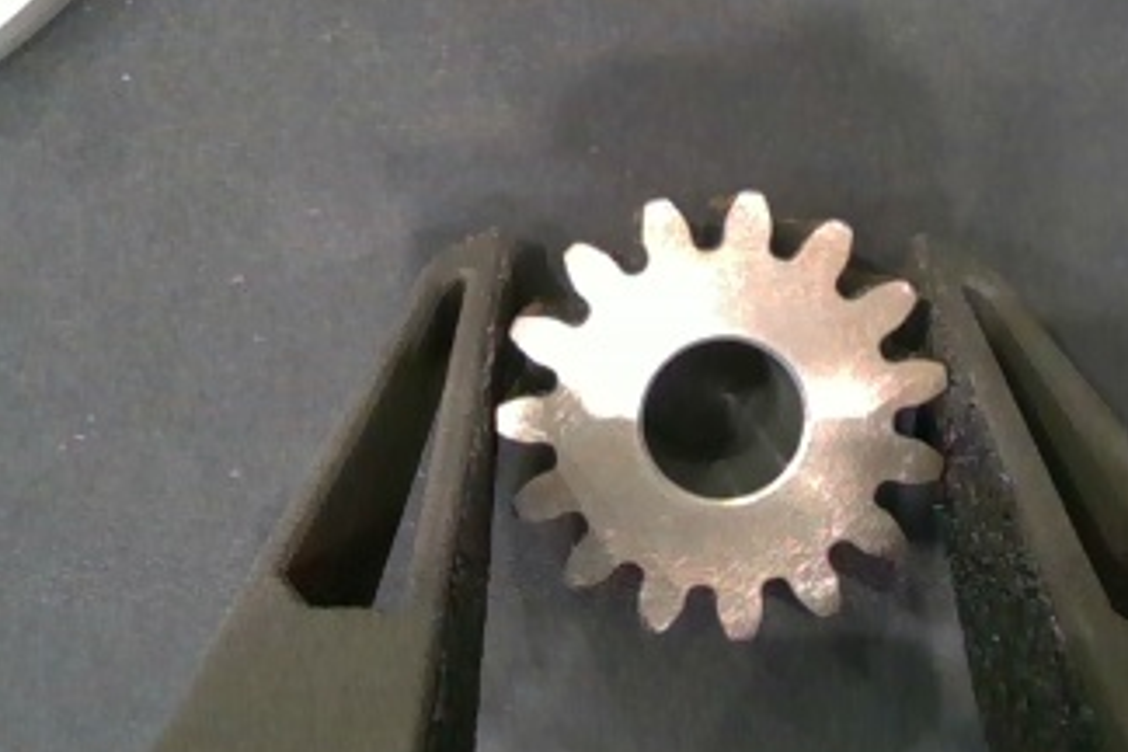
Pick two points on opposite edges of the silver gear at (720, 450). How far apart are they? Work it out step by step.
Actual span ≈ 3.9 cm
Edges: (714, 596), (730, 209)
Apparent span = sqrt((730 - 714)^2 + (596 - 209)^2) = 387 px
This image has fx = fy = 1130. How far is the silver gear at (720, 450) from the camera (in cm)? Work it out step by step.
Depth = focal length * actual span / apparent span = 1130 * 3.9 / 387 = 11.4 cm
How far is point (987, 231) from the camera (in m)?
0.131
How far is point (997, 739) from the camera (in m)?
0.093
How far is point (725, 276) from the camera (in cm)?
11.4
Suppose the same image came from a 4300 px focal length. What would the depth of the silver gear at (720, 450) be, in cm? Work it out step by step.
Depth = focal length * actual span / apparent span = 4300 * 3.9 / 387 = 43.3 cm
